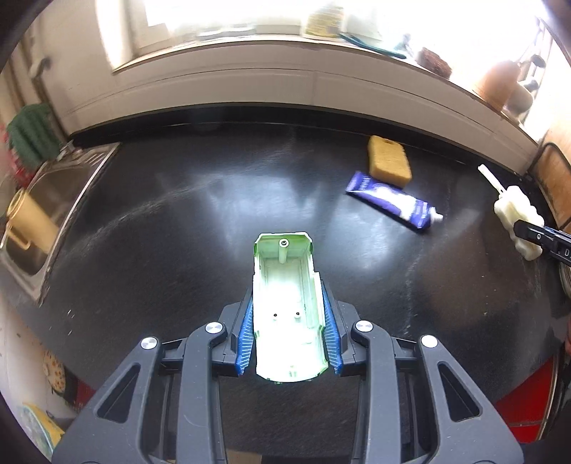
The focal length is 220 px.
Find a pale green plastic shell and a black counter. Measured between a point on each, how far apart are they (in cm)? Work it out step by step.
Pale green plastic shell: pixel (285, 306), depth ≈ 10.7 cm
Black counter: pixel (178, 232), depth ≈ 26.1 cm
Gap across the image ≈ 14.5 cm
Depth gap = 26.1 - 10.7 = 15.4 cm
Total distance = sqrt(gap across the image^2 + depth gap^2) = sqrt(14.5^2 + 15.4^2) = 21.2 cm
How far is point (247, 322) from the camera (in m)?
0.09
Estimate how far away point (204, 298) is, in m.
0.22
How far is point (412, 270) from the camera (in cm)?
24.4
